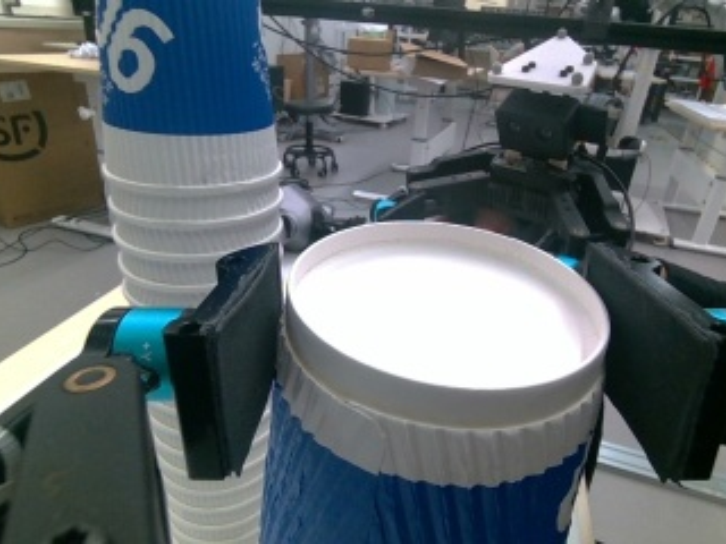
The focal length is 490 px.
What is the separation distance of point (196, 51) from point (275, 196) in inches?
2.84

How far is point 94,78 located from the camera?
6.060 ft

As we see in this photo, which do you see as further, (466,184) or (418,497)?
(466,184)

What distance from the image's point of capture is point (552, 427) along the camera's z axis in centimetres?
7.3

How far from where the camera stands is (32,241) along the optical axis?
7.020ft

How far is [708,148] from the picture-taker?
2537mm

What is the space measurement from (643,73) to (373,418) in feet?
10.378

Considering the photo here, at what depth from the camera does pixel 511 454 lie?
2.81 inches

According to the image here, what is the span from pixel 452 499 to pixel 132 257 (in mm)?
192

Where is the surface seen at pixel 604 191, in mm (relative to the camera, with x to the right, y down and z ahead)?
(125, -42, 248)

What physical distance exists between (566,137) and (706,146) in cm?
298.1

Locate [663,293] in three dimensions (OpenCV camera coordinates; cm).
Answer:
(5.0, 0.4, 7.9)

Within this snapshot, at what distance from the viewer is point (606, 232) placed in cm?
23.0

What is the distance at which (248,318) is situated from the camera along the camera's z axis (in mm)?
83

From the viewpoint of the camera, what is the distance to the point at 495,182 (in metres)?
0.278

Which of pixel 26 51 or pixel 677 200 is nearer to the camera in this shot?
pixel 26 51

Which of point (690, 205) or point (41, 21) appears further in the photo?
point (690, 205)

